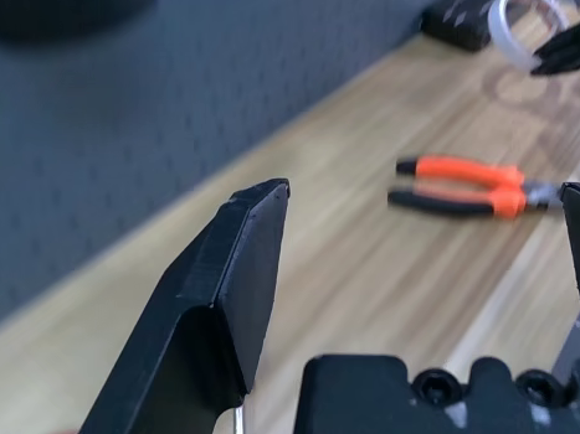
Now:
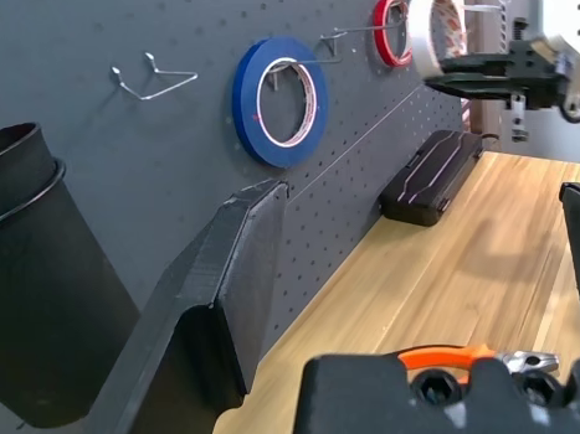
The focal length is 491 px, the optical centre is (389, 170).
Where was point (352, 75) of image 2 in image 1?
out of view
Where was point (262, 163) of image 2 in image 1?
out of view
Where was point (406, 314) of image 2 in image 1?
[432, 128]
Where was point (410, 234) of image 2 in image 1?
[448, 57]
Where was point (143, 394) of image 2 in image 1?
on the gripper
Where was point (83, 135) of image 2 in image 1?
out of view
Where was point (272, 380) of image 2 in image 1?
[278, 159]
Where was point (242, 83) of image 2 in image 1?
out of view
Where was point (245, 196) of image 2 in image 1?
on the gripper
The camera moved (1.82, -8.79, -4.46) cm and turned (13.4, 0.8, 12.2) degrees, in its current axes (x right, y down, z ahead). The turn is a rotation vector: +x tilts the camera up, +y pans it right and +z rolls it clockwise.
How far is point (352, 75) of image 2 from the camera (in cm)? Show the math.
Match in image 1: out of view, so can't triangulate
Depth ~ 55.6 cm
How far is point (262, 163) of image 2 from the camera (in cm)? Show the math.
Match in image 1: out of view, so can't triangulate
Depth ~ 44.4 cm
